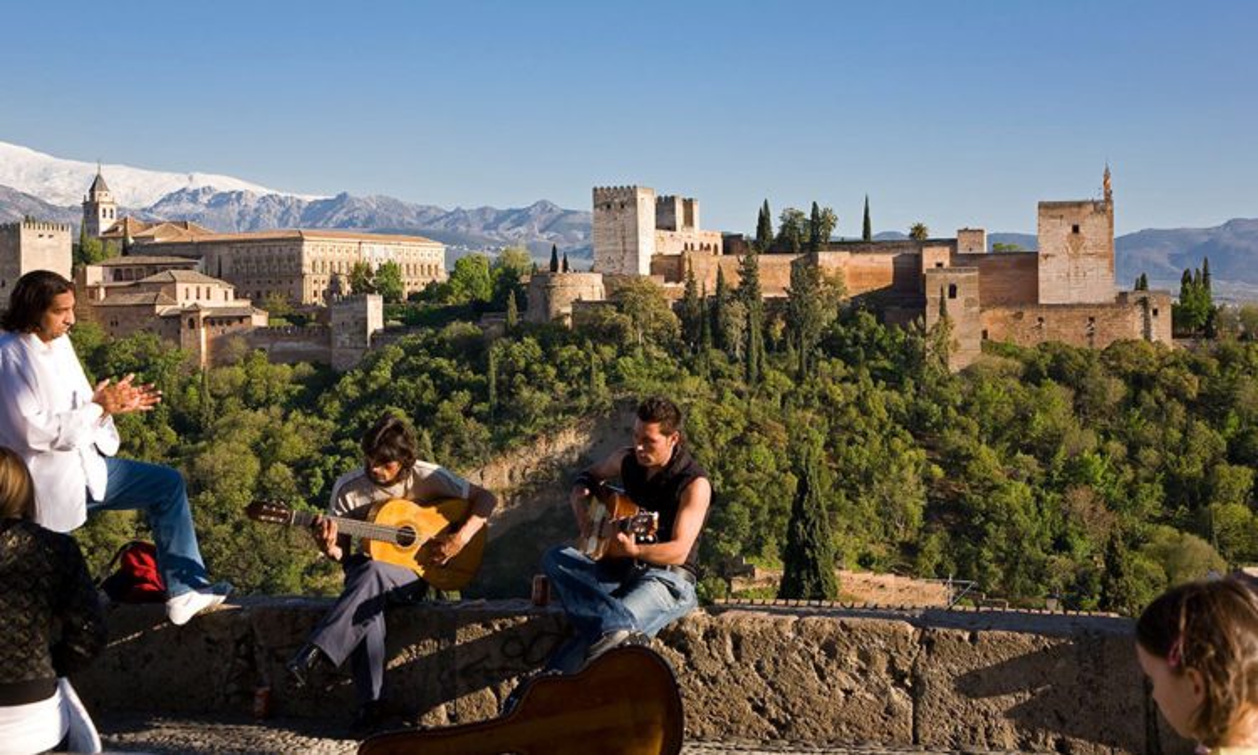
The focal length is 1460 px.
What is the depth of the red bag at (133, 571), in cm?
637.5
